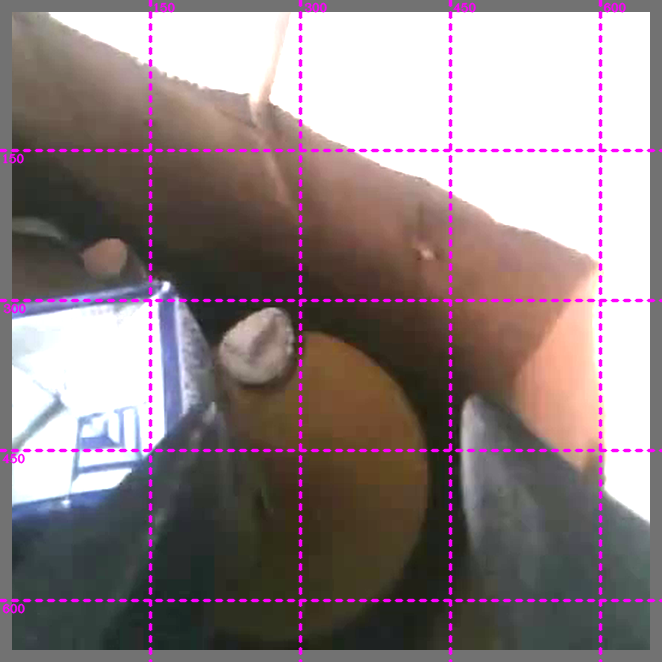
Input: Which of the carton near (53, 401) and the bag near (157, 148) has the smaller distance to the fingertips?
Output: The carton is the closer one.
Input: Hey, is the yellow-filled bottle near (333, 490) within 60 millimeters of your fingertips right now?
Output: No.
